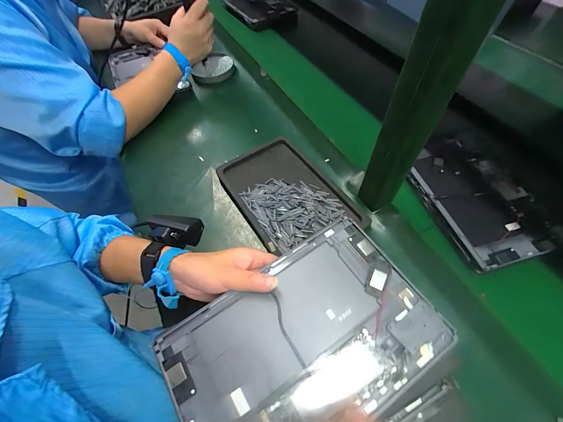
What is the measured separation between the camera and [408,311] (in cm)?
26.9

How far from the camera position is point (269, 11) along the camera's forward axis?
31.82 inches

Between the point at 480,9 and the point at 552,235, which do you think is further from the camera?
the point at 552,235

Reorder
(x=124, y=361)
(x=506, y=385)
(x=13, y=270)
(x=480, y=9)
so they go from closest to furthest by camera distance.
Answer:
(x=480, y=9) → (x=13, y=270) → (x=124, y=361) → (x=506, y=385)

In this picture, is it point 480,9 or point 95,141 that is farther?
point 95,141

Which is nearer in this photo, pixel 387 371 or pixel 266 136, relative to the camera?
pixel 387 371

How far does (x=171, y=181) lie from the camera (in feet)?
1.69

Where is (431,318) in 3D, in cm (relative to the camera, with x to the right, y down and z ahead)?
(15.0, 10.6, 26.3)

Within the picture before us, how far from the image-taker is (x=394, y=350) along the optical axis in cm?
25.1

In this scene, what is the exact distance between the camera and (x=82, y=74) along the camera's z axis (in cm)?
47.3

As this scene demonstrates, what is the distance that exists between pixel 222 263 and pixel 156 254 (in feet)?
0.29

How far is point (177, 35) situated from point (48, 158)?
41.6 centimetres

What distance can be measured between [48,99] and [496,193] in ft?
2.46

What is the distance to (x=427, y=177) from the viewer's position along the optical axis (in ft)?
1.49

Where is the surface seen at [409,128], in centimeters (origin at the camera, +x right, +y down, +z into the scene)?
(14.9, -9.6, 30.7)

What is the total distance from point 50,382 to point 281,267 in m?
0.21

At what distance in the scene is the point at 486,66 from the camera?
704 millimetres

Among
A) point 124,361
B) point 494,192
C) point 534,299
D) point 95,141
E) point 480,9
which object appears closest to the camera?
point 480,9

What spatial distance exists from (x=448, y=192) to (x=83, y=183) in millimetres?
818

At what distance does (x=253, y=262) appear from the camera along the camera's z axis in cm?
31.0

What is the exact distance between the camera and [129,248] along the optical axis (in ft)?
1.10

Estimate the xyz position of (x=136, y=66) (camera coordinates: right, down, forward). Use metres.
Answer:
(-0.387, -0.386, 0.705)

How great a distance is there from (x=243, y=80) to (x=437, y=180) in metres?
0.50
